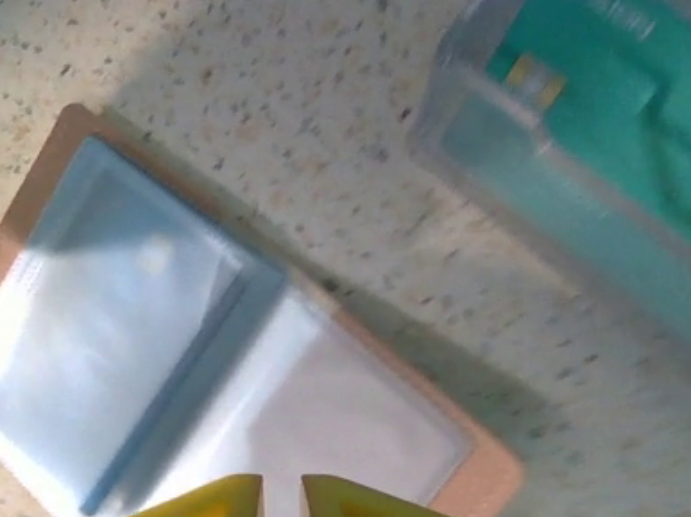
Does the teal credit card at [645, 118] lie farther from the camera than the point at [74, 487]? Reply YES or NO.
NO

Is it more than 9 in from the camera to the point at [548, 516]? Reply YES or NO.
NO

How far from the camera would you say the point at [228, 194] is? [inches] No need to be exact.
About 8 in

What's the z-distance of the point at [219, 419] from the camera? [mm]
About 181 mm

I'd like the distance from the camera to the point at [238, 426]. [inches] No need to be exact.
About 7 in

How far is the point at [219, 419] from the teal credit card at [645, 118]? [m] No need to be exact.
About 0.12 m

